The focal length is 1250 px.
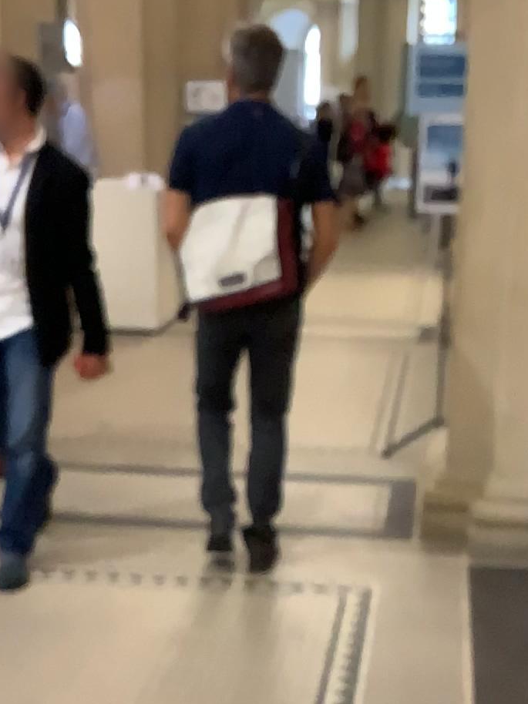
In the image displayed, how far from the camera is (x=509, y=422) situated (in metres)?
4.49

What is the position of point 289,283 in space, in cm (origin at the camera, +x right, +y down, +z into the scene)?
(8, -22, 417)

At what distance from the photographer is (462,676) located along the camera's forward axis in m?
3.48

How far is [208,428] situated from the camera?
434 centimetres

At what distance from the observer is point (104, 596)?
4059 mm

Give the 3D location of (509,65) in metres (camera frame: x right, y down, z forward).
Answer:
(0.83, -0.97, 4.36)

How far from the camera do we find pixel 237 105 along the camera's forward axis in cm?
412

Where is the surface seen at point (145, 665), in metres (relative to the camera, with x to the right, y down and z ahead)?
(-0.34, 0.90, 3.54)

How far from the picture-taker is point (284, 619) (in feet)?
12.7

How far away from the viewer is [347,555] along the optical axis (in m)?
4.47

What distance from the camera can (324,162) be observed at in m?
4.18

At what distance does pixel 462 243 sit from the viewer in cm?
464
